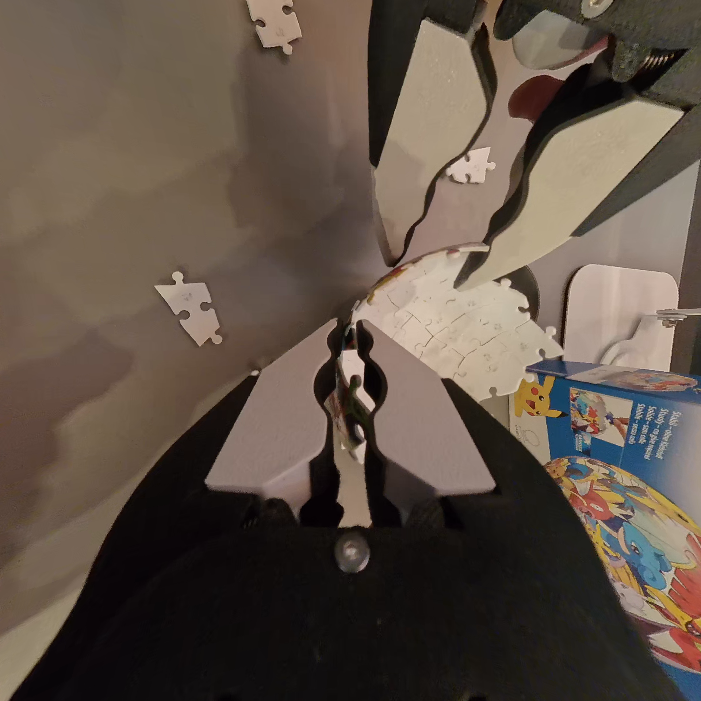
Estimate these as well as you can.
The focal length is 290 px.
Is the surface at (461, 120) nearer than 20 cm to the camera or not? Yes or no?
yes
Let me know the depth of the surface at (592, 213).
10.0 cm
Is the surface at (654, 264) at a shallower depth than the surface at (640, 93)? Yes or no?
no
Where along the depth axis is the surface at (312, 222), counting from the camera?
19.4 cm
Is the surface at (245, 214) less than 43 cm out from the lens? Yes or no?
yes
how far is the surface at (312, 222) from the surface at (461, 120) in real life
12.0 cm
